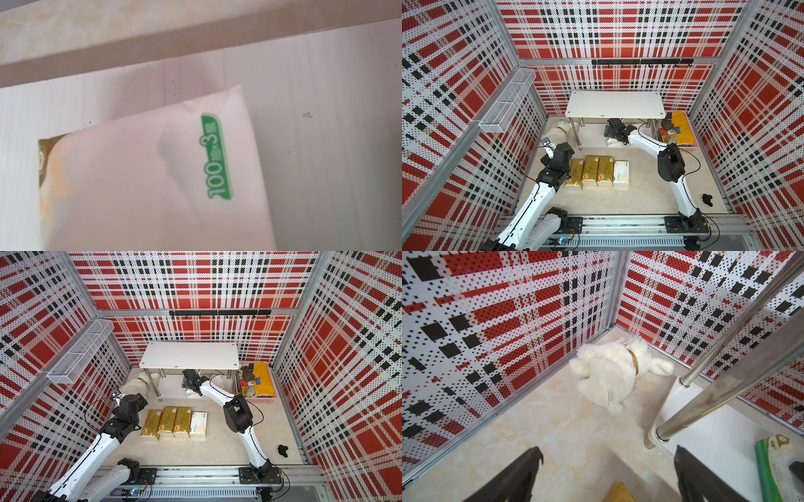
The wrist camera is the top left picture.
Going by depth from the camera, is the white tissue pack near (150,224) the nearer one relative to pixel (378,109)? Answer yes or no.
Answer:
Yes.
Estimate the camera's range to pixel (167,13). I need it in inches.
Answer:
10.3in.
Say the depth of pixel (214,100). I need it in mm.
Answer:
95mm.
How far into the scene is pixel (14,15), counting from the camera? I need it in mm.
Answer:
293mm.
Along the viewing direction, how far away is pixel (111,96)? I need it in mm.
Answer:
167mm.
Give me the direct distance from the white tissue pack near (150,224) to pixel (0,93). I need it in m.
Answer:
0.172m.
